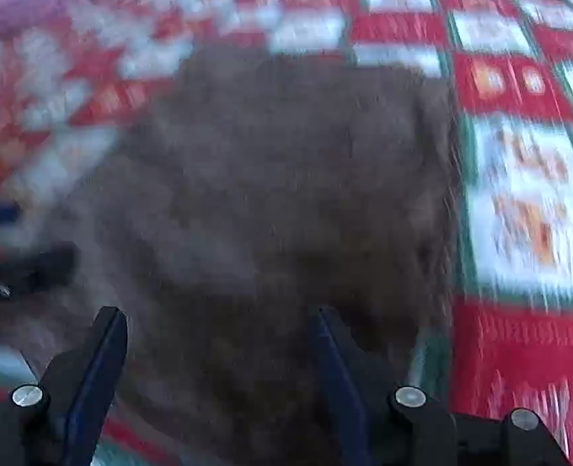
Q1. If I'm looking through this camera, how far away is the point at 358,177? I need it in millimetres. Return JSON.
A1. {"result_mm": 206}

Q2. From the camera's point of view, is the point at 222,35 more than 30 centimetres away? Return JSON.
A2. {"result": true}

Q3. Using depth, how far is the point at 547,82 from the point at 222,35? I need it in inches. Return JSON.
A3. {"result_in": 14.1}

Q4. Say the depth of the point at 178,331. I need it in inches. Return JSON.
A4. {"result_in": 6.6}

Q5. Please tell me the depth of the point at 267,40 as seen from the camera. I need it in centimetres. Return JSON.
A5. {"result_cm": 39.5}

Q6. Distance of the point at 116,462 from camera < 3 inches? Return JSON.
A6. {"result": false}

